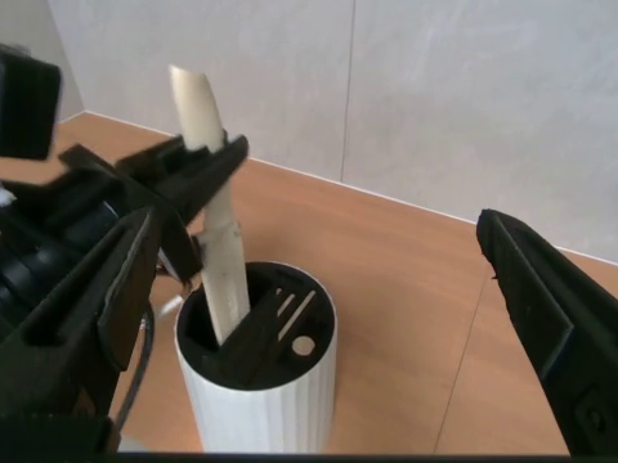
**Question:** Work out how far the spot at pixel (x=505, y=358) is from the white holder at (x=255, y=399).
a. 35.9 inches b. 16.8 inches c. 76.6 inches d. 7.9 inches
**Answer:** b.

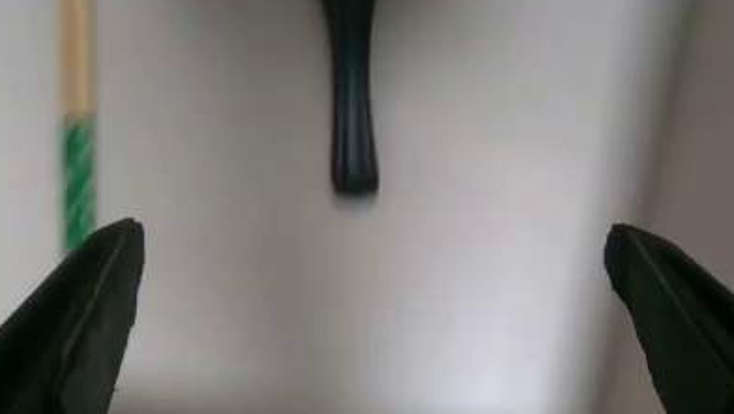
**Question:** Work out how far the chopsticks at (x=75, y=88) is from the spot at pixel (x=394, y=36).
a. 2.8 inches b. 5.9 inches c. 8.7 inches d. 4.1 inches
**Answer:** b.

